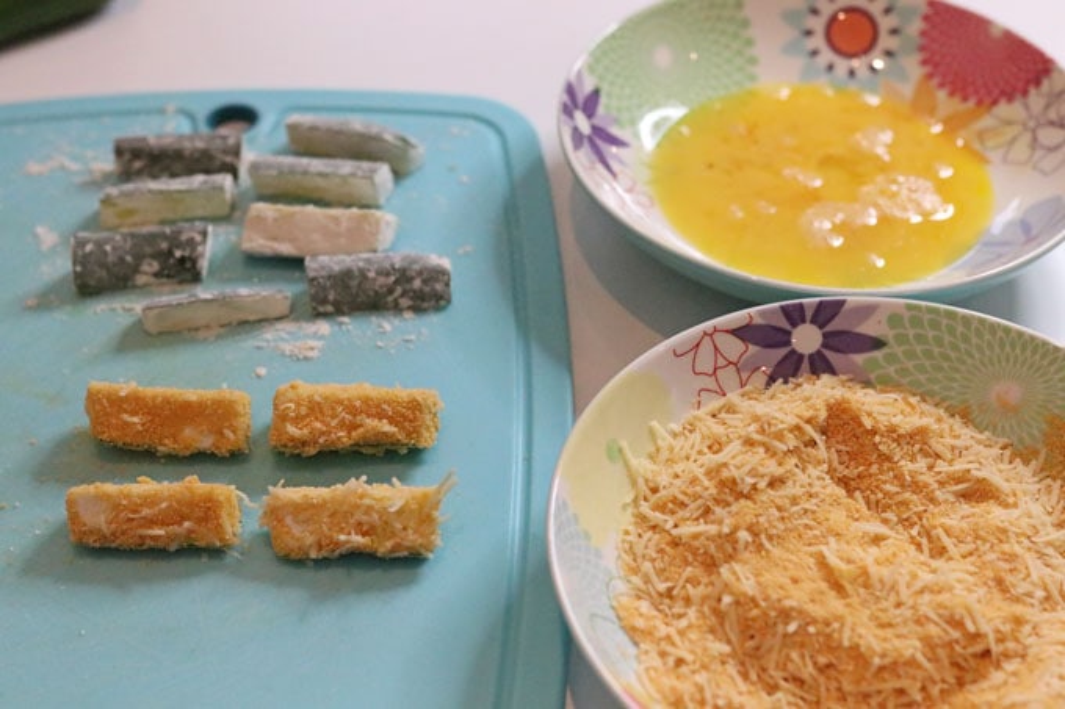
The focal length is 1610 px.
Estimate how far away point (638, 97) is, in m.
0.71
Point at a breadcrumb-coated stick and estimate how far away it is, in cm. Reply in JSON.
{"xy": [354, 518], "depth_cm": 56.0}
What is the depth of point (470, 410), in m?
0.61
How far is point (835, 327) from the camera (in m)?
0.57
